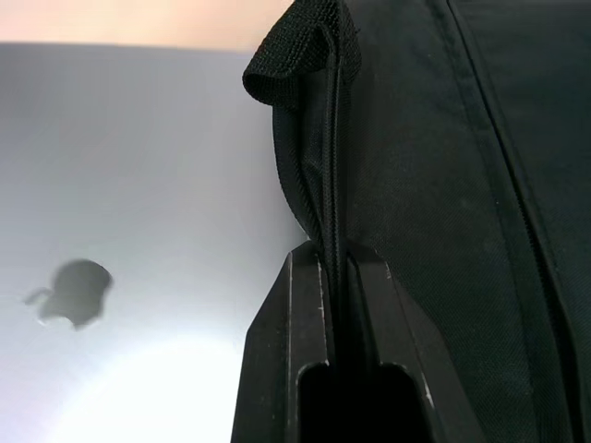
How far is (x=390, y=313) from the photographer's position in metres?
0.07

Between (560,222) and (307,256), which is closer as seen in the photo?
(307,256)

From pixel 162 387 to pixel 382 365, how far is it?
0.07m

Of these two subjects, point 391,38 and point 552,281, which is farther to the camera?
point 391,38

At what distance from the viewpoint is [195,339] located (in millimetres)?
109

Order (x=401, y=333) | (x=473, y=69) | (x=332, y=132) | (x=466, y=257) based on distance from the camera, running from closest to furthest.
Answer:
1. (x=401, y=333)
2. (x=332, y=132)
3. (x=466, y=257)
4. (x=473, y=69)

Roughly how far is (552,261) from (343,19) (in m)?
0.10

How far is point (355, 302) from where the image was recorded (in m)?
0.07

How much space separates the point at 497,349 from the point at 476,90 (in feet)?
0.41

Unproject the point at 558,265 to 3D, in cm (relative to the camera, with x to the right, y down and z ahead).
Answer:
(8.5, 1.4, 11.6)

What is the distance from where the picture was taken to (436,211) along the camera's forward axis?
0.13m

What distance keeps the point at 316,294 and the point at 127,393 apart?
0.240 feet

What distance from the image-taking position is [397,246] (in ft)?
0.37

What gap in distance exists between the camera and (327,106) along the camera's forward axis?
3.44 inches

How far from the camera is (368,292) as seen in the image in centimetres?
6.8

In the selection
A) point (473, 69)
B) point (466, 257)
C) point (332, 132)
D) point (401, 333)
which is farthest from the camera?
point (473, 69)

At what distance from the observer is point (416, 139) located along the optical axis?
14.8cm

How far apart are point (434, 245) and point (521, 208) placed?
0.04m

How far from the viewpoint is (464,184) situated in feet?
0.45

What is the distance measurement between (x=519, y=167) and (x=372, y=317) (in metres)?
0.12

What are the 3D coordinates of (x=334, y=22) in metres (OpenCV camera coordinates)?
(0.009, -0.049, 0.089)

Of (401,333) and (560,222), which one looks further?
(560,222)

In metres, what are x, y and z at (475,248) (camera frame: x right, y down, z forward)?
(0.059, 0.009, 0.119)
